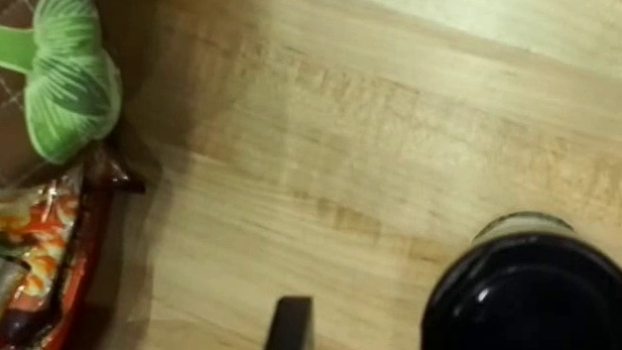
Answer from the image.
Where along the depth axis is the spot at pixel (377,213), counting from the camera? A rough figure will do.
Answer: 288 millimetres
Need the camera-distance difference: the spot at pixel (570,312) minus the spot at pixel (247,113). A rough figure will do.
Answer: -154 millimetres
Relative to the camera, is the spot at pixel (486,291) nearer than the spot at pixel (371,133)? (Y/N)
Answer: Y
